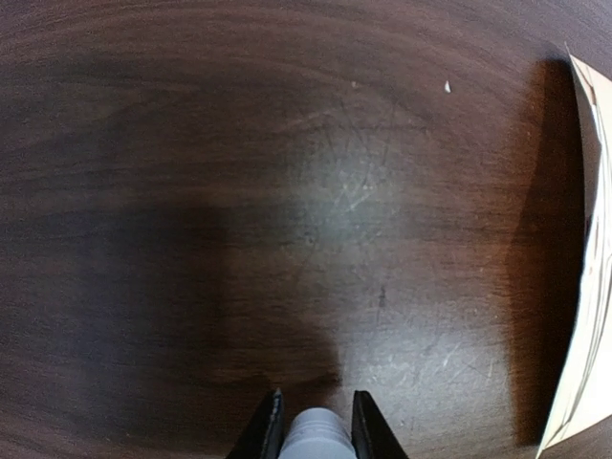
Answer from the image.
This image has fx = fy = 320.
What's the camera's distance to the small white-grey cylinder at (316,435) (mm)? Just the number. 80
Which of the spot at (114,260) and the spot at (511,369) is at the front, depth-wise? spot at (114,260)
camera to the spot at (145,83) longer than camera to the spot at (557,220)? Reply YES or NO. NO
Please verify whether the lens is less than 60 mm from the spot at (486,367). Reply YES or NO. NO
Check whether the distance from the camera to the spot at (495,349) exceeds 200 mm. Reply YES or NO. NO
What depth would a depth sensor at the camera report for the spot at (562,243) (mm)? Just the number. 121
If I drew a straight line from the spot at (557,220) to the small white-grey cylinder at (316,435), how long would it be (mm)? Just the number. 136
